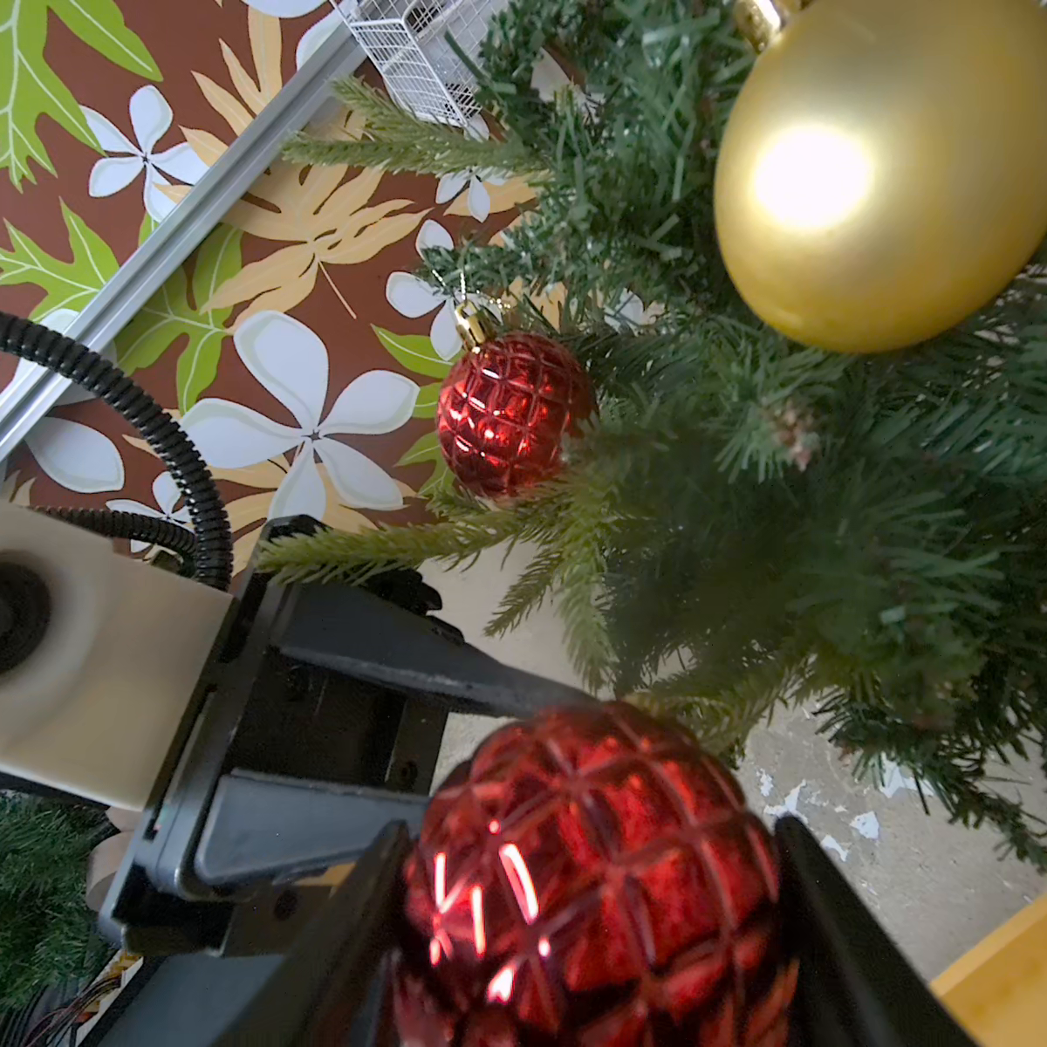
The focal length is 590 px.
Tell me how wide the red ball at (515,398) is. 52 millimetres.
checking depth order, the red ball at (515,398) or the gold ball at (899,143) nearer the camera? The gold ball.
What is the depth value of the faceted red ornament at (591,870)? 67 millimetres.
